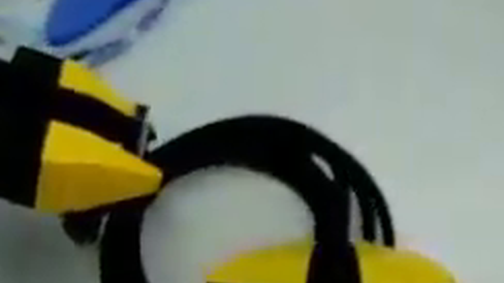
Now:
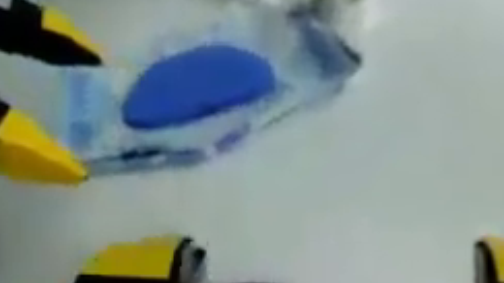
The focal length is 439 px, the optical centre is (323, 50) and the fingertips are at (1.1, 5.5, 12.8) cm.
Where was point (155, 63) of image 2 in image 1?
out of view
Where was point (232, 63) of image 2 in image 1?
out of view
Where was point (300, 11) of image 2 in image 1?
out of view
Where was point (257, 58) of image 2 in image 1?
out of view
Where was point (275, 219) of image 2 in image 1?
[212, 67]
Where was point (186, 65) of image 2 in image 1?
out of view
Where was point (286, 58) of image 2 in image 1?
out of view
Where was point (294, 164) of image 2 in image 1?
[218, 15]
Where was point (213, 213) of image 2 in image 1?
[150, 84]
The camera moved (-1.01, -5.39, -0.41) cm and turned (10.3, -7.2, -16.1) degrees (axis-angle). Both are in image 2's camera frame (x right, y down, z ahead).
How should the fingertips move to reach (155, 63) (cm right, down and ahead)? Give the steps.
Same point in image 1: out of view, so can't triangulate
Depth by eye ≈ 32.5 cm
Right of the camera ≈ -13.1 cm
Down from the camera ≈ 1.0 cm
From the fingertips = (right, down, depth) - fingertips = (-13.1, 1.0, 32.5) - (1.1, 5.5, 12.8) = (-14.2, -4.5, 19.7) cm
Is that point where the fingertips would close? no
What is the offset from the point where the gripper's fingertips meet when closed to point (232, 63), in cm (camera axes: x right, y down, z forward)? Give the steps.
Same point in image 1: out of view, so can't triangulate
Depth by eye ≈ 31.9 cm
Right of the camera = (x - centre x) · depth / focal length = (232 - 323) · 31.9 / 439 = -6.6 cm
Down from the camera = (y - centre y) · depth / focal length = (63 - 50) · 31.9 / 439 = 0.9 cm
From the fingertips = (right, down, depth) - fingertips = (-6.6, 0.9, 31.9) - (1.1, 5.5, 12.8) = (-7.7, -4.6, 19.1) cm
Is that point where the fingertips would close? no
